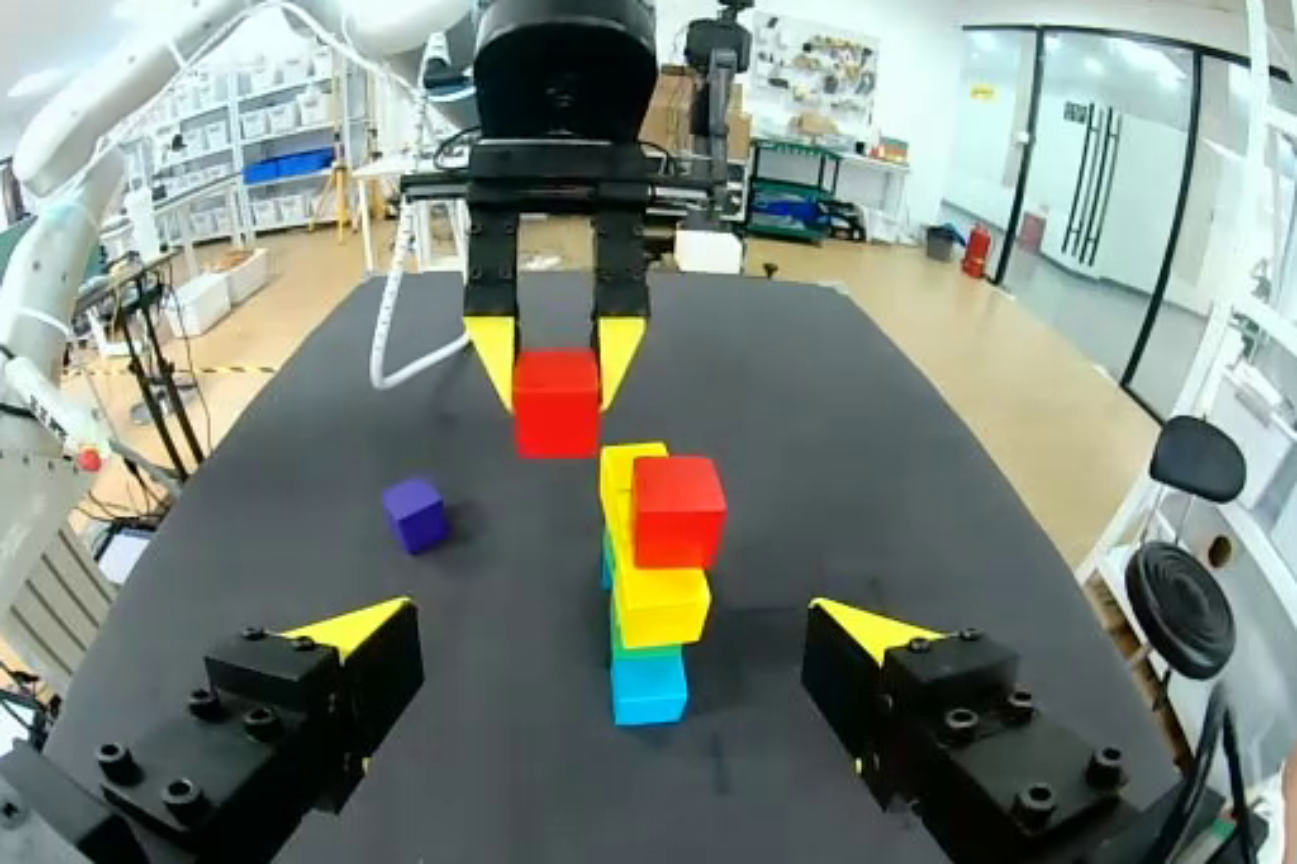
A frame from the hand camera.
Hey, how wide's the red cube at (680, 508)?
3.1 centimeters
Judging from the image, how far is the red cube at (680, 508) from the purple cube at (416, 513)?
17.8 centimeters
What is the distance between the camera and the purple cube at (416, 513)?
28.7 centimeters
